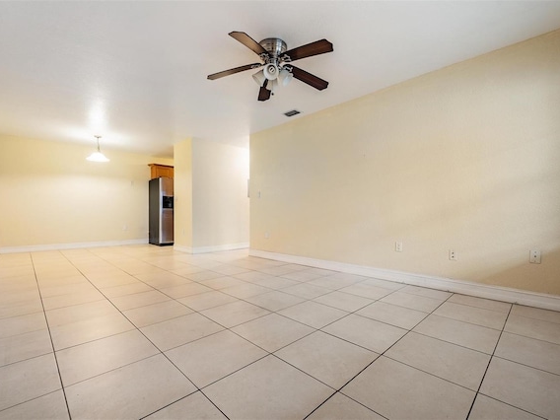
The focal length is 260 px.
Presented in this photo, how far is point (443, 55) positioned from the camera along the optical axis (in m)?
2.65

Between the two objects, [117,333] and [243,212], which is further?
[243,212]

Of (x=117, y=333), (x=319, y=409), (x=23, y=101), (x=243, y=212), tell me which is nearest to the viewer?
(x=319, y=409)

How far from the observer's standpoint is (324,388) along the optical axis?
1282 millimetres

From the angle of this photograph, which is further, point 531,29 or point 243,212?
point 243,212

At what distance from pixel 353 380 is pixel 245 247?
5111 millimetres

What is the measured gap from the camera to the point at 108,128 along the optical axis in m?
4.88

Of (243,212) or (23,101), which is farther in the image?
(243,212)

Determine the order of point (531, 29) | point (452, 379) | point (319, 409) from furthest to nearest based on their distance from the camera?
point (531, 29) → point (452, 379) → point (319, 409)

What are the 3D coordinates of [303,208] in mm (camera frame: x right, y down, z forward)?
(390, -24, 4336)

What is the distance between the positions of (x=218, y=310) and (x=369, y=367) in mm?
1348

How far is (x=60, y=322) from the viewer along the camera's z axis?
2036 mm

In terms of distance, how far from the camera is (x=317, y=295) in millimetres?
2719

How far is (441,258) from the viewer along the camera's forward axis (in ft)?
9.48

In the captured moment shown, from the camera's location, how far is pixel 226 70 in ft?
8.52

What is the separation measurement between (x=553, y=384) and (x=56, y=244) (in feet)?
26.4

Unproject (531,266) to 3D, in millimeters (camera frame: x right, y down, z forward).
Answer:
(2346, 529, 2386)

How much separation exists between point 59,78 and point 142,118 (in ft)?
4.44

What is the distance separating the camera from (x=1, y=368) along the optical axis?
144 centimetres

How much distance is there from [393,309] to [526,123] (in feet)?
7.06

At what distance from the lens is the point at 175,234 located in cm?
607

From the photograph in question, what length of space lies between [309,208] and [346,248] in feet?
3.04

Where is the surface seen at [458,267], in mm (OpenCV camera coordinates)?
(1935, 625, 2770)
